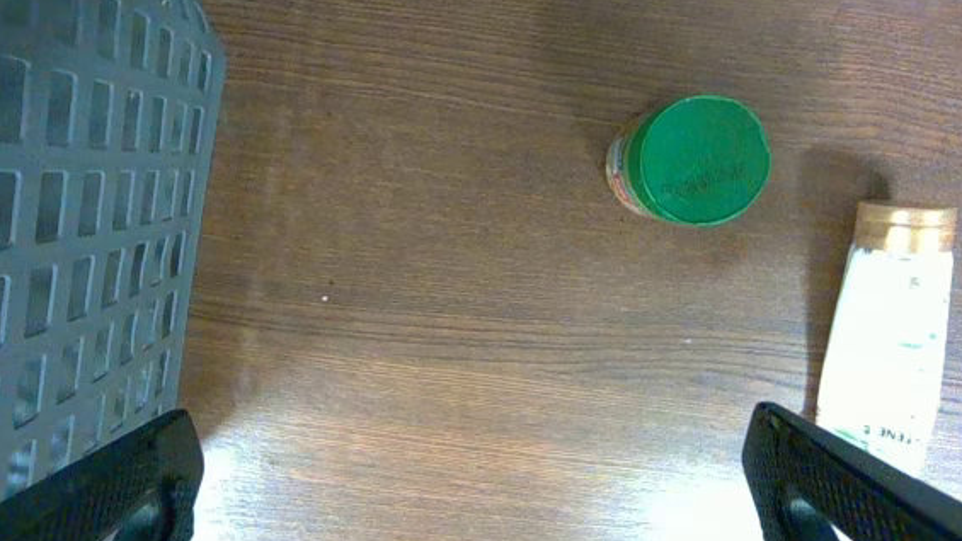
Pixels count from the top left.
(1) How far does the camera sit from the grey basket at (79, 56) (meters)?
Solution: 0.209 meters
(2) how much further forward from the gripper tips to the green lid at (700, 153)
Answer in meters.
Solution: 0.198 meters
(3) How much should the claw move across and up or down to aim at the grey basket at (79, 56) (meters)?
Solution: 0.152 meters left / 0.044 meters up
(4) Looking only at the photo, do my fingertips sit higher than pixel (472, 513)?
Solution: yes
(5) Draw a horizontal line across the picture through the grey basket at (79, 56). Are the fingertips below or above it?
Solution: below
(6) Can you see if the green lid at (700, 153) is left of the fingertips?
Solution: no
